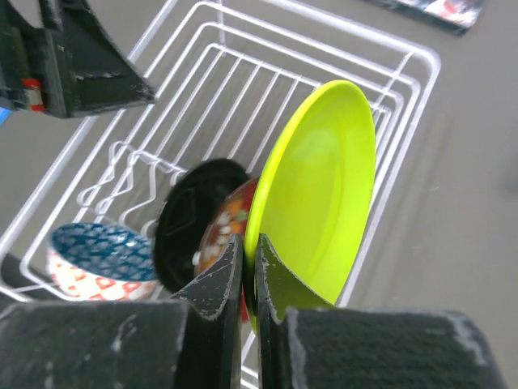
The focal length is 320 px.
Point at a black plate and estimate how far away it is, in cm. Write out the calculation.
Location: (193, 202)
Edges: (158, 276), (224, 159)
Apparent size = sqrt((224 - 158)^2 + (276 - 159)^2) = 134 px
Actual size: about 12.8 cm
Depth = focal length * actual size / apparent size = 320 * 12.8 / 134 = 30.6 cm
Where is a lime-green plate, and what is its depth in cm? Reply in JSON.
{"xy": [313, 192], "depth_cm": 20.6}
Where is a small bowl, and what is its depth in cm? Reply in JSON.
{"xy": [95, 261], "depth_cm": 35.6}
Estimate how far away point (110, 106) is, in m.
0.23
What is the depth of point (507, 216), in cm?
40.4
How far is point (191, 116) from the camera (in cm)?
45.0
